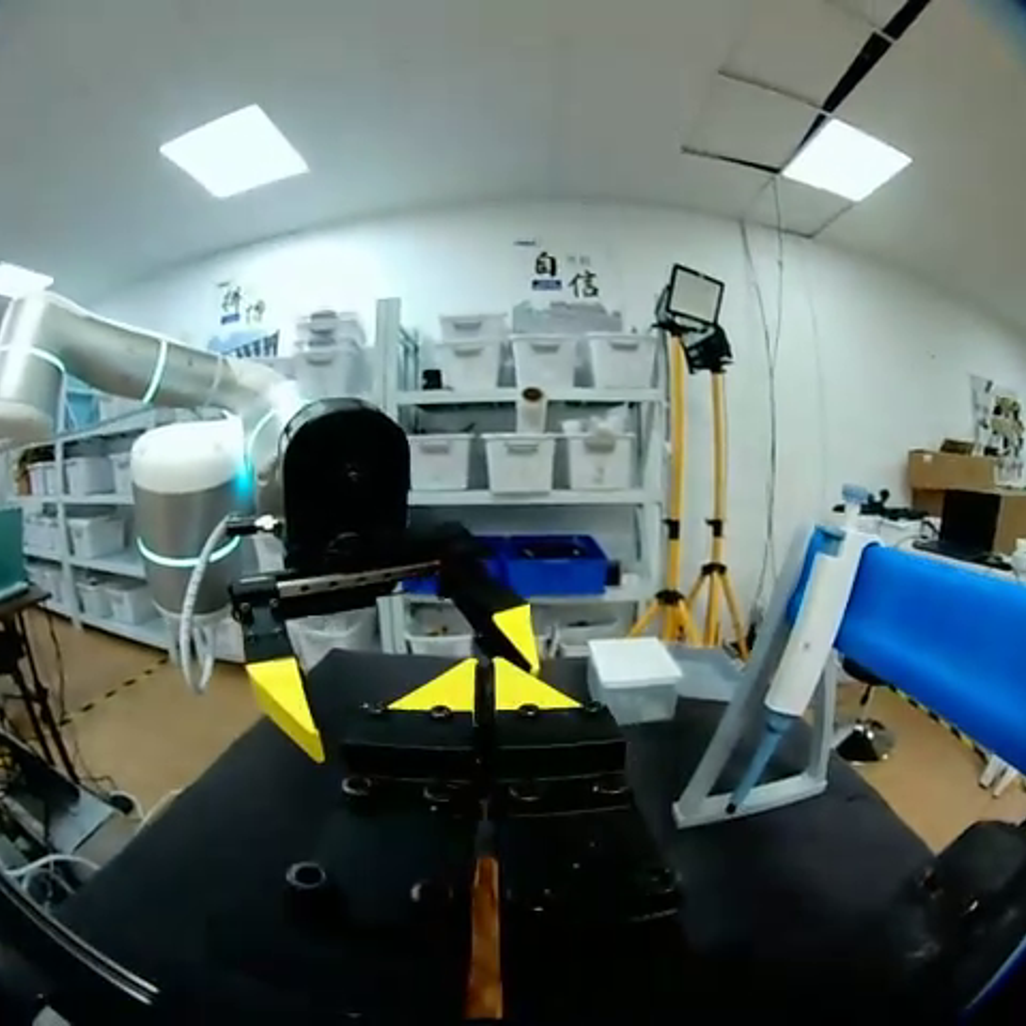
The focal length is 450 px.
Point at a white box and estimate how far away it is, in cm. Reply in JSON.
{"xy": [518, 458], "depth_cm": 173.4}
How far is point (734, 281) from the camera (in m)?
2.147
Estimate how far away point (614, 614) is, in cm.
220.6
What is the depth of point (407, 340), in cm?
219.3
